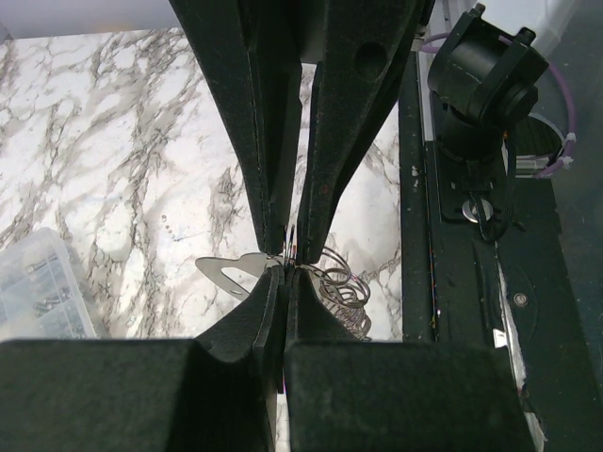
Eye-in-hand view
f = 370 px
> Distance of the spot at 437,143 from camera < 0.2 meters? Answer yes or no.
No
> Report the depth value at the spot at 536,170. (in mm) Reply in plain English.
The spot at 536,170 has a depth from the camera of 397 millimeters.
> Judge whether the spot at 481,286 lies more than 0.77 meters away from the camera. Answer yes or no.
No
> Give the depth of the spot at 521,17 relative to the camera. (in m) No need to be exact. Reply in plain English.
From the viewpoint of this photo, the spot at 521,17 is 0.28 meters away.
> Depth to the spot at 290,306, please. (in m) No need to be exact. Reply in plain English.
The z-distance from the camera to the spot at 290,306 is 0.10 meters.
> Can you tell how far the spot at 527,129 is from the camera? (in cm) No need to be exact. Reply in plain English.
Along the camera's viewing axis, the spot at 527,129 is 43 centimeters out.
